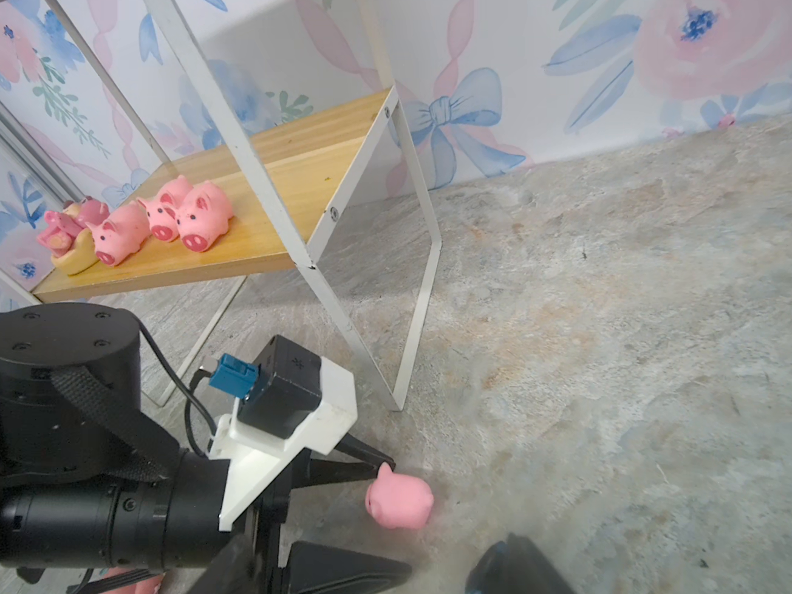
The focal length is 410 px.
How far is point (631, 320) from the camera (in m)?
0.31
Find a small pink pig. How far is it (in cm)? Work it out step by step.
Location: (400, 499)
Endpoints: (368, 487), (429, 515)
Size in pixels = √((429 - 368)² + (515 - 487)²) = 67 px
Real size ≈ 4.1 cm
Depth = focal length · real size / size in pixels = 410 · 4.1 / 67 = 25.1 cm
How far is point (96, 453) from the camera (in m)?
0.18
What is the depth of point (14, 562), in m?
0.19
